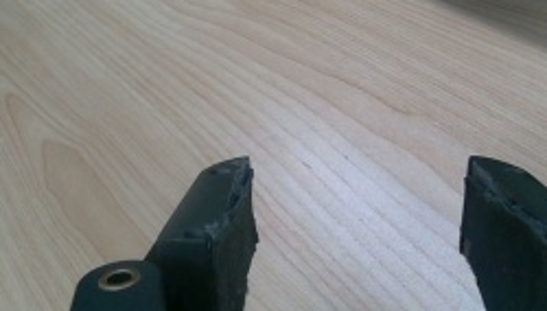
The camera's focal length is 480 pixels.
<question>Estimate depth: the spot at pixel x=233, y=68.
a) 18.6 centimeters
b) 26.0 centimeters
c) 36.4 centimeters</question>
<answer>b</answer>
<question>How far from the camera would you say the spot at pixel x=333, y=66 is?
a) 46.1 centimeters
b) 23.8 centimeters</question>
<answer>b</answer>
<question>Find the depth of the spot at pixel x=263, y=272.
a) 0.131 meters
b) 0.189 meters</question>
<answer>b</answer>
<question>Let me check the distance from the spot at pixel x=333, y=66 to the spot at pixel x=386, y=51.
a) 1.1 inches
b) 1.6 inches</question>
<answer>a</answer>
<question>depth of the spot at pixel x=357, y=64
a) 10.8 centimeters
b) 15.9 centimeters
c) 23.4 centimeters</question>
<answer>c</answer>
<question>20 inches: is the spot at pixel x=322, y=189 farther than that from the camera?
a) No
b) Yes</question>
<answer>a</answer>
